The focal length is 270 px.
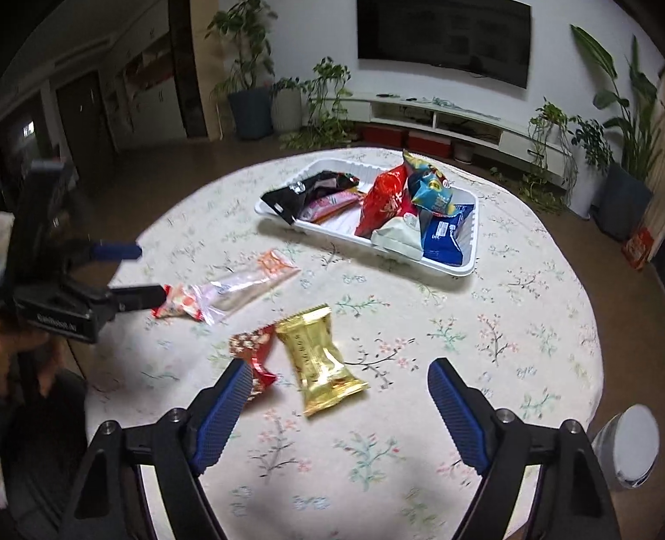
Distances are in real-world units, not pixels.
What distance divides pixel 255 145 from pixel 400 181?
224.1cm

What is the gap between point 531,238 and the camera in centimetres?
31.7

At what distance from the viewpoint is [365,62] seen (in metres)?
1.670

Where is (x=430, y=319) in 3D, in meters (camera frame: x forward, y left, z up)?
(0.230, -0.090, -0.045)

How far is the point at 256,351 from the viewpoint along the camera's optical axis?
0.201 meters

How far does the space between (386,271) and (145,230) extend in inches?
64.19

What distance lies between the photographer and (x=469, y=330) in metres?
0.218

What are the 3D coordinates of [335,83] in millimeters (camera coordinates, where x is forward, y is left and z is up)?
(1705, -11, 1451)

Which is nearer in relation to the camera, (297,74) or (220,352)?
(220,352)

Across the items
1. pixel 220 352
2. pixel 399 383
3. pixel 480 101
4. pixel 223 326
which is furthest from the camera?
pixel 480 101

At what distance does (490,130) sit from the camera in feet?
4.879

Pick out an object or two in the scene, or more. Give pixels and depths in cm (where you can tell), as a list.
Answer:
- gold packet (320, 358): 19.0 cm
- wall TV (444, 33)

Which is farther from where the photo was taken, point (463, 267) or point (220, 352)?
point (463, 267)

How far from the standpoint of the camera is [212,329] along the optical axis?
0.753ft

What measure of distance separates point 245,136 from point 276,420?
2.605 m

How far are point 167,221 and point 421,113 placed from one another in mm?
1974

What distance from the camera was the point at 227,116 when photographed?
7.711ft

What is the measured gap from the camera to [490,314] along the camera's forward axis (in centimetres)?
22.9
